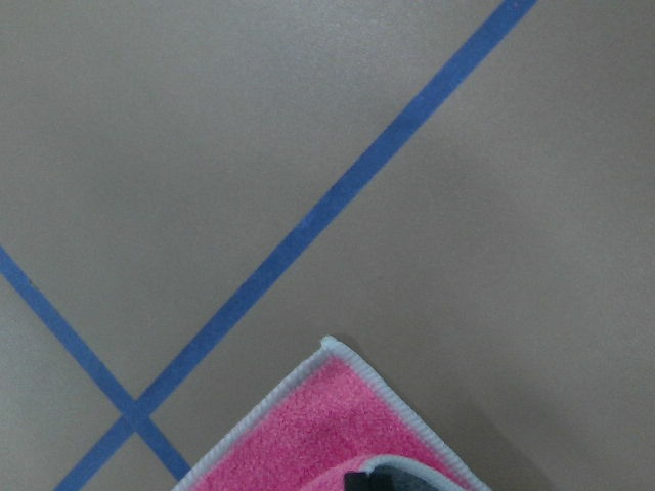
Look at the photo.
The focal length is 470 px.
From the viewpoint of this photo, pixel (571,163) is eighteen centimetres away.
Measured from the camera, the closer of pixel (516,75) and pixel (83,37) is pixel (516,75).
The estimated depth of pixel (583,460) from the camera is eighteen centimetres.
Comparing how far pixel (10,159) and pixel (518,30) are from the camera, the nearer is pixel (518,30).
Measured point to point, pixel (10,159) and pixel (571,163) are twenty-six centimetres apart.
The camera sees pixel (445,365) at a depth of nineteen centimetres.
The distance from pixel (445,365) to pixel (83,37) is twenty-three centimetres.
